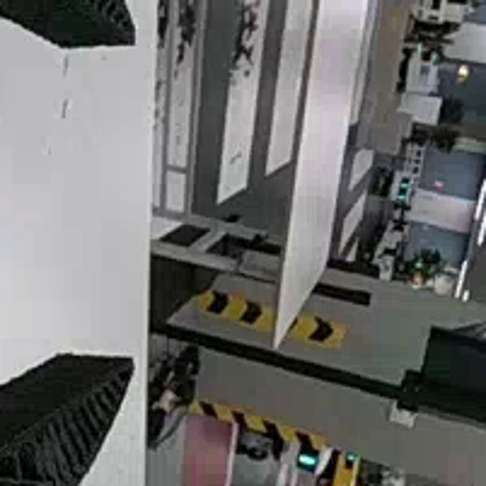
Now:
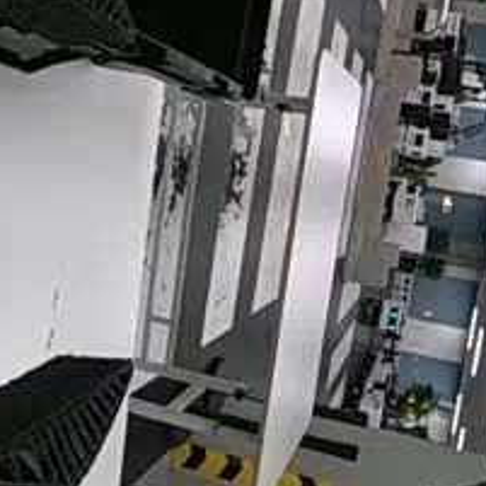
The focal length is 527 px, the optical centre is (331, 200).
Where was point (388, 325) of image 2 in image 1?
[398, 195]
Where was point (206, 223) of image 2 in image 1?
[217, 79]
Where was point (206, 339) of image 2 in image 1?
[222, 196]
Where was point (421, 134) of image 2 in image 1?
out of view
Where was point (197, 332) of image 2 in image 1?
[213, 186]
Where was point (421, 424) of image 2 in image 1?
[428, 286]
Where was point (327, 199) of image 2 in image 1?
[344, 36]
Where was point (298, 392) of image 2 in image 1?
[315, 235]
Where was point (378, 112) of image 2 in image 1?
out of view
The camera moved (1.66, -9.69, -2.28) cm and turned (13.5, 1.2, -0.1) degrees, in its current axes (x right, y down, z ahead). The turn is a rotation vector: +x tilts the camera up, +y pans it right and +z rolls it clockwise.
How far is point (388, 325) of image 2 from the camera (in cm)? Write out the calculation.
Same point in image 1: (398, 195)
Lens distortion: small
Corrected for the turn = (398, 195) rotated by (-13.5, -1.2, 0.1) degrees = (388, 321)
Disparity in y = 321 − 325 = -4 px, too small to triangulate
Depth ≈ 1134.0 cm
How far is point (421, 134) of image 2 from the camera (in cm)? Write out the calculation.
Same point in image 1: out of view, so can't triangulate
Depth ≈ 936.5 cm
